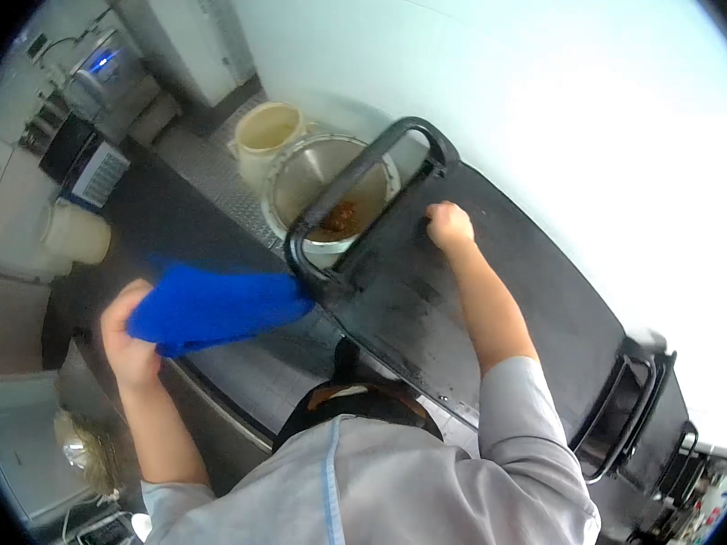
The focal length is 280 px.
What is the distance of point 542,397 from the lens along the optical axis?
246 millimetres

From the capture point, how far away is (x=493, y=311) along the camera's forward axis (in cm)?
36.8

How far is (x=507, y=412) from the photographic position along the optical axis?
0.809 ft

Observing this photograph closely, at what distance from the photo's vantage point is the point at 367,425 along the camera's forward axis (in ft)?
1.09

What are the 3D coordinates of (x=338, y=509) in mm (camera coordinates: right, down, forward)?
(-22, 190, 164)

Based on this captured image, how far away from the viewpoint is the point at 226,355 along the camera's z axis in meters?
1.27

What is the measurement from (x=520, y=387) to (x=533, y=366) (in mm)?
42

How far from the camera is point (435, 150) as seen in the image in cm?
59.9

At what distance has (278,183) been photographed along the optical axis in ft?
2.50

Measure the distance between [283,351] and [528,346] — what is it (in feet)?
3.83

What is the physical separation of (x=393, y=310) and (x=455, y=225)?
21.7cm

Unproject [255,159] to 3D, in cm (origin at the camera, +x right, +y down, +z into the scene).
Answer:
(-36.6, -38.0, 84.5)

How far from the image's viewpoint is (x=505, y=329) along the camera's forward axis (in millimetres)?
351

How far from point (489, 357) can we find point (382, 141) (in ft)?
1.45

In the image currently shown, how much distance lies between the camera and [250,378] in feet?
4.27

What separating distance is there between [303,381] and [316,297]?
955mm

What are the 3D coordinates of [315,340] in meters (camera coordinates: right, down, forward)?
(-0.239, 0.338, 1.350)
